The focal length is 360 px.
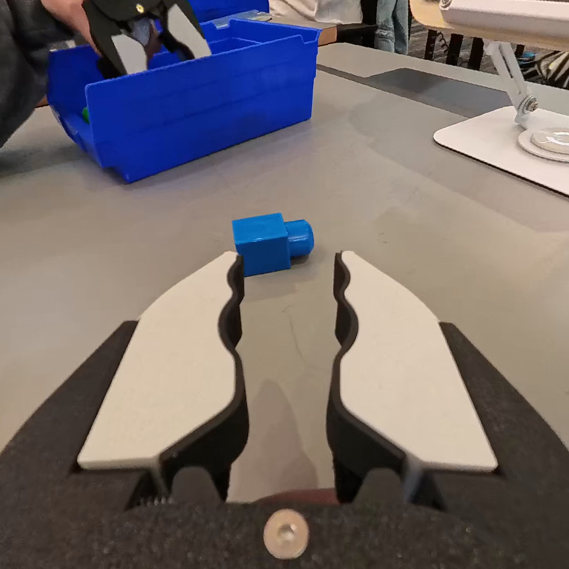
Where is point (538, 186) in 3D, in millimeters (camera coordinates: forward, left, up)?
(332, -236, 91)

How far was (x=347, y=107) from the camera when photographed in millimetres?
525

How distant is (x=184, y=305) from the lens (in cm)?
9.9

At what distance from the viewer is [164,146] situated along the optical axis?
1.300 ft

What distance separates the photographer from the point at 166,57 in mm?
520

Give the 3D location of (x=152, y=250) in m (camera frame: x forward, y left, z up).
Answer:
(0.309, 0.111, 0.029)

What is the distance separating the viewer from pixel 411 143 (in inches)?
16.58

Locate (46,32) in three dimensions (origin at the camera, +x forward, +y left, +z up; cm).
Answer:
(38.8, 25.1, 26.8)

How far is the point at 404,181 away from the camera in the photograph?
1.174 feet

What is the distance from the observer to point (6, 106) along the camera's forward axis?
39.8 centimetres

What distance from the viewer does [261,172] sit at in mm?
397

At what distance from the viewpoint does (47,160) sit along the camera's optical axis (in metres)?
0.47
